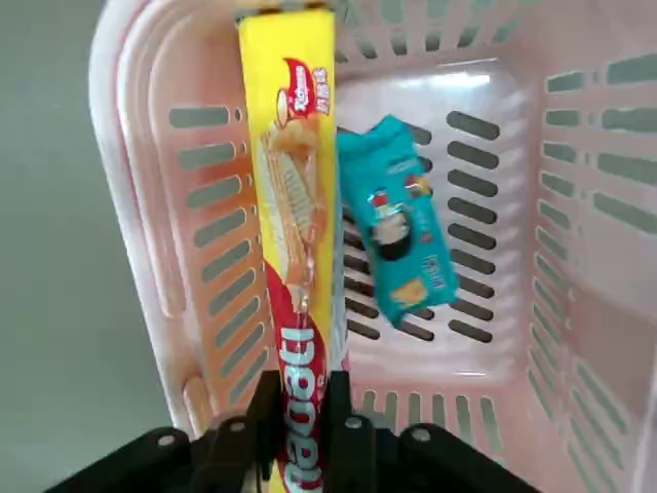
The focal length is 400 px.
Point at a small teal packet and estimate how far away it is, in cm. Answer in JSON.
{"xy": [386, 192], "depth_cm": 24.0}
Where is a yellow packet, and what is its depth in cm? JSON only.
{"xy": [288, 48], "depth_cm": 10.3}
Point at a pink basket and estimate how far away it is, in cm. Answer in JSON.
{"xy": [526, 98], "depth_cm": 23.0}
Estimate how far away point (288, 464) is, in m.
0.132
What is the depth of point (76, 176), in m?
0.319
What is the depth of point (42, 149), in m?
0.317
